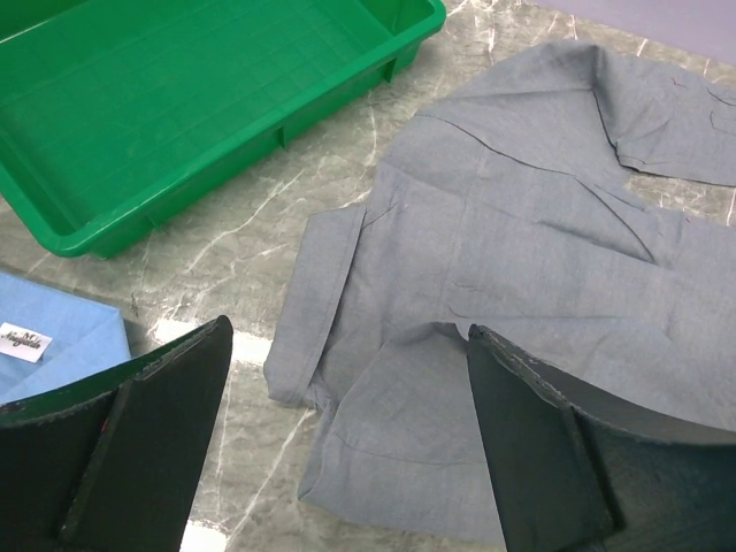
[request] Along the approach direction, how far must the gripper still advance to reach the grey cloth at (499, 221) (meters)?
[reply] 0.218 meters
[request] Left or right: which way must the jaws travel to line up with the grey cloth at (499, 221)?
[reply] right
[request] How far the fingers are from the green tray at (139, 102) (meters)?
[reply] 0.348 meters
